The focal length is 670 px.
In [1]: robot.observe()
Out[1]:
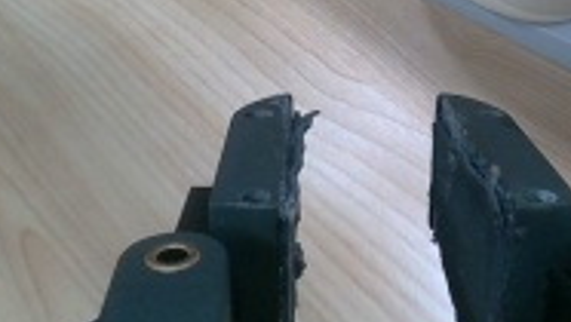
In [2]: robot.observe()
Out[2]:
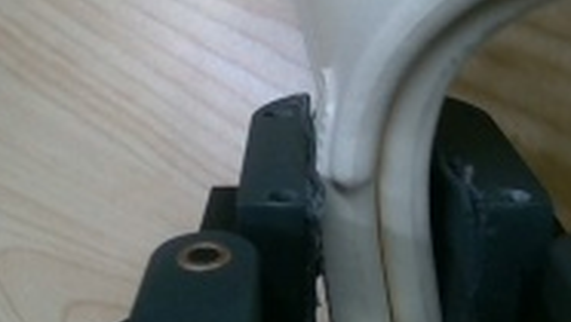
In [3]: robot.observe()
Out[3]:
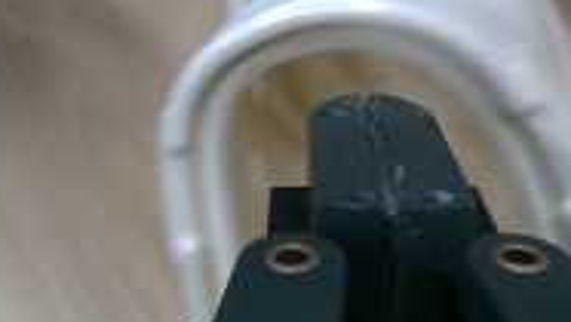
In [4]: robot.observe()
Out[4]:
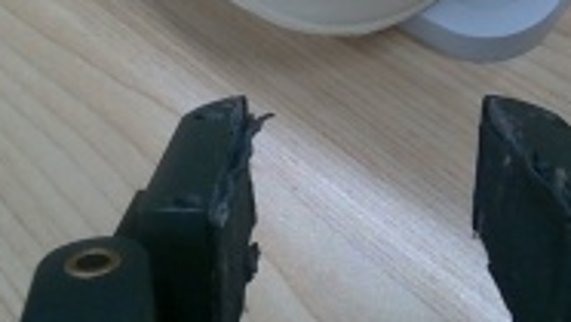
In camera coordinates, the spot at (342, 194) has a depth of 17.8 cm.
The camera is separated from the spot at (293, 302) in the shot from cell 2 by 7.8 cm.
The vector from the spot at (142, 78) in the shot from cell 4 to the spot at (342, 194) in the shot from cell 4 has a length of 7.4 cm.
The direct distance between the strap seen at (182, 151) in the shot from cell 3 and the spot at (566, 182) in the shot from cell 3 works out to 7.4 cm.
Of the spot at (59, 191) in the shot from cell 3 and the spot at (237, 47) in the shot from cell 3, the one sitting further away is the spot at (59, 191) in the shot from cell 3.
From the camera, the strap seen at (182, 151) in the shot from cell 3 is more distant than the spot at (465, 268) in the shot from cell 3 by 6.4 cm.
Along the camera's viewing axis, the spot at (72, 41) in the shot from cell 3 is 30.2 cm out.
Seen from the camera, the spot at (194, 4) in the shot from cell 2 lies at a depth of 20.7 cm.
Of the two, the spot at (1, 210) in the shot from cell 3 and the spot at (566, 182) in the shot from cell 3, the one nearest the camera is the spot at (566, 182) in the shot from cell 3.
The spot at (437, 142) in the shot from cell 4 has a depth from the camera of 17.7 cm.
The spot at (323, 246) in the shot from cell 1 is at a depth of 21.9 cm.
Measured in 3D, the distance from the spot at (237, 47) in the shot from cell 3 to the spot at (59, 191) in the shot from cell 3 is 16.3 cm.
